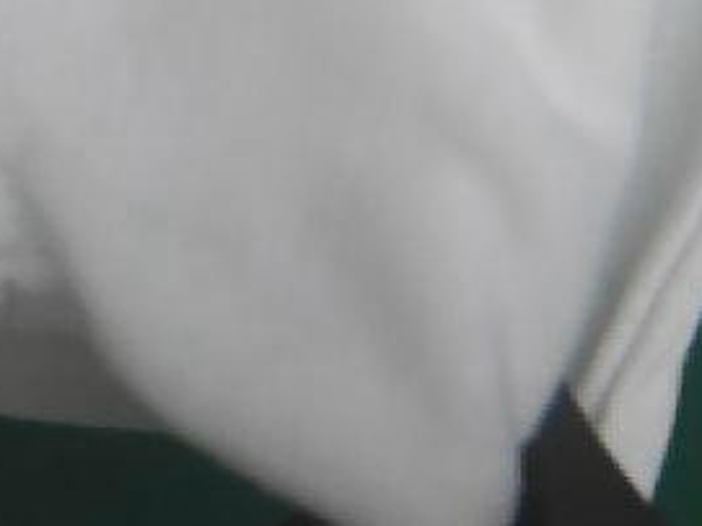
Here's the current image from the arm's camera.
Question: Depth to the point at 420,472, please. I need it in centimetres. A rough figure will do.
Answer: 10 centimetres

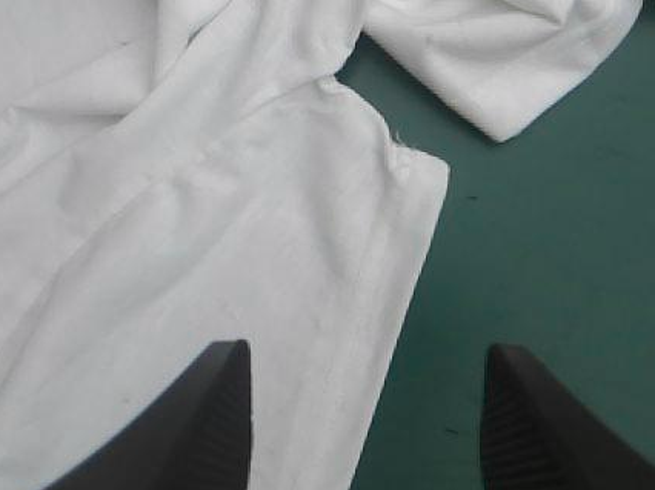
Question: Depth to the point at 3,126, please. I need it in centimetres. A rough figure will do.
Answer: 30 centimetres

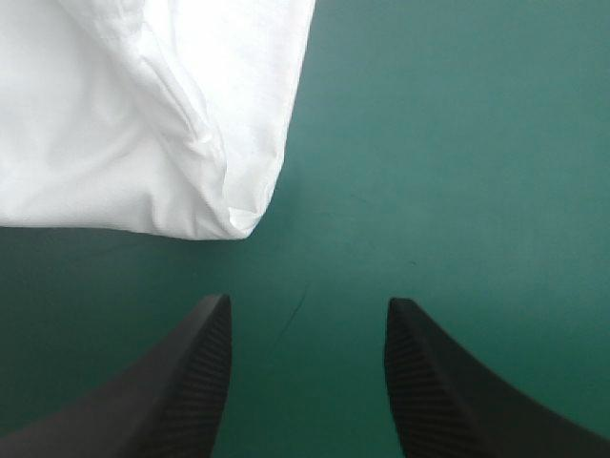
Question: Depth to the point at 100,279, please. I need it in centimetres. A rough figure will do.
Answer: 22 centimetres

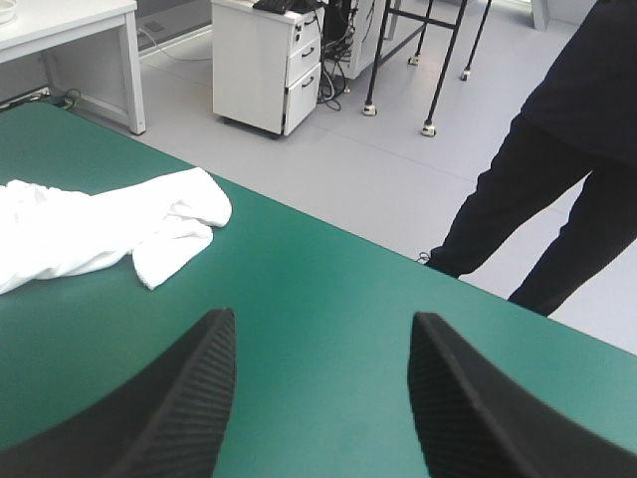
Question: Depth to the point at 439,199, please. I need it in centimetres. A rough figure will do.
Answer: 222 centimetres

